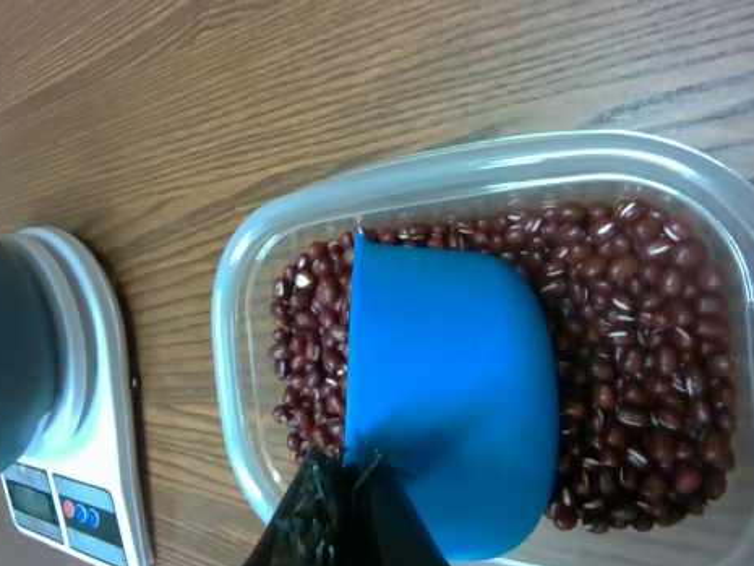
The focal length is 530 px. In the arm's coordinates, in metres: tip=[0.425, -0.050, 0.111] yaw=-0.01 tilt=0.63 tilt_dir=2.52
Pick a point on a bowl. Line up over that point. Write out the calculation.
Bowl: at (751, 540)
Going straight down, the gripper lands at: (523, 360)
Error right in the picture ≈ 0.072 m
Error up in the picture ≈ -0.049 m
Picture right, in the arm's axes = (cos(yaw), sin(yaw)) = (cos(-0.01), sin(-0.01)) = (1.000, -0.010)
Picture up, in the arm's axes = (-sin(yaw), cos(yaw)) = (0.010, 1.000)
Move = error right × picture right + error up × picture up = 0.072 × (1.000, -0.010) + (-0.049) × (0.010, 1.000) = (0.072, -0.050) m
Target = tip + move = (0.425, -0.050) + (0.072, -0.050) = (0.497, -0.100) m
Distance to move = √(0.072² + (-0.050)²) = 0.088 m
Lined up already (within 0.02 m)? 0.088 ≥ 0.02, so no
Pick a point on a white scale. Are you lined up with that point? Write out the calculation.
White scale: at (70, 480)
Going straight down, the gripper lands at: (523, 360)
Error right in the picture ≈ -0.279 m
Error up in the picture ≈ -0.110 m
Picture right, in the arm's axes = (cos(yaw), sin(yaw)) = (cos(-0.01), sin(-0.01)) = (1.000, -0.010)
Picture up, in the arm's axes = (-sin(yaw), cos(yaw)) = (0.010, 1.000)
Move = error right × picture right + error up × picture up = -0.279 × (1.000, -0.010) + (-0.110) × (0.010, 1.000) = (-0.280, -0.107) m
Target = tip + move = (0.425, -0.050) + (-0.280, -0.107) = (0.145, -0.157) m
Distance to move = √((-0.280)² + (-0.107)²) = 0.300 m
Lined up (within 0.02 m)? 0.300 ≥ 0.02, so no
